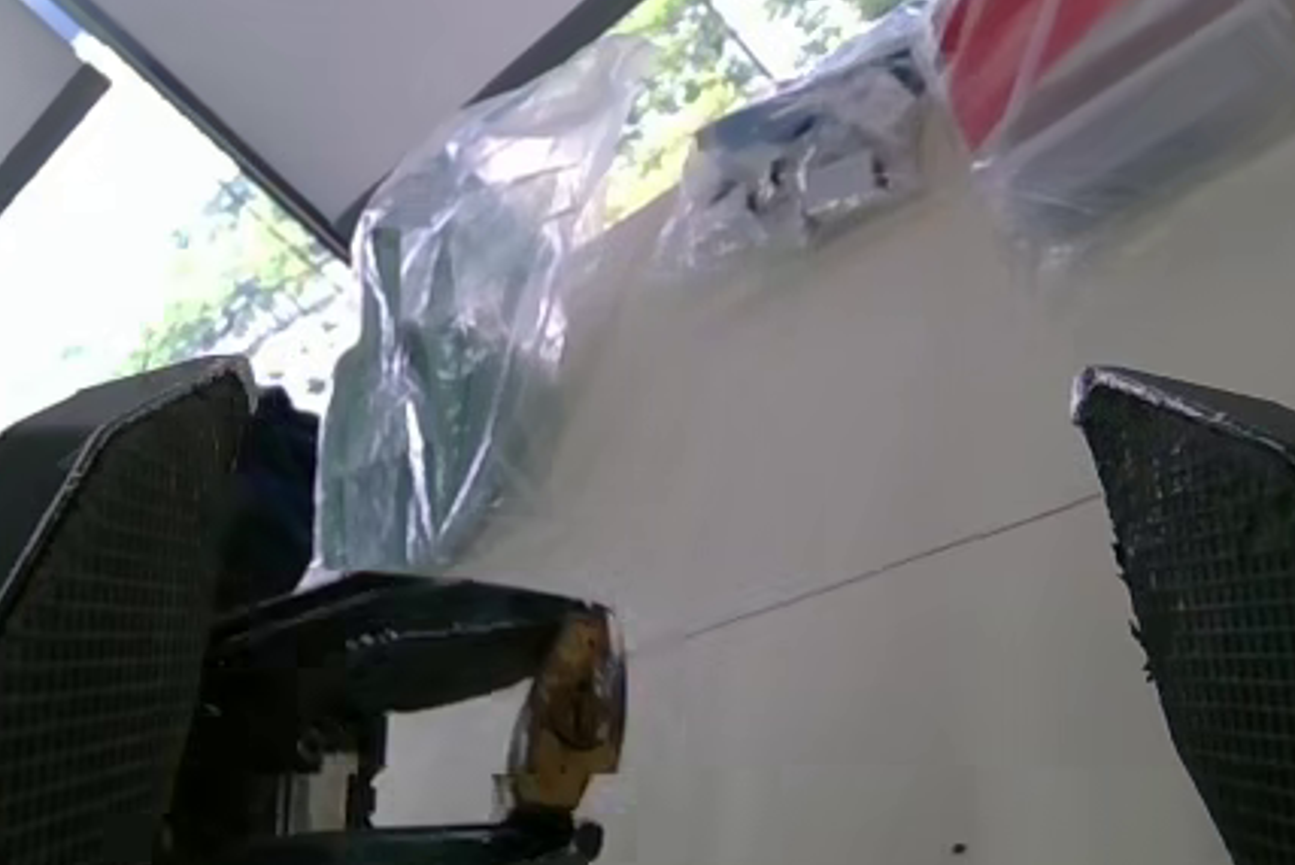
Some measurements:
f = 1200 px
- Quick check: width of the padlock? In cm, please.
= 1.4
- The padlock — depth? In cm, please.
= 15.9
- How long would the padlock be if I held it up to a ruler? In cm, please.
= 2.8
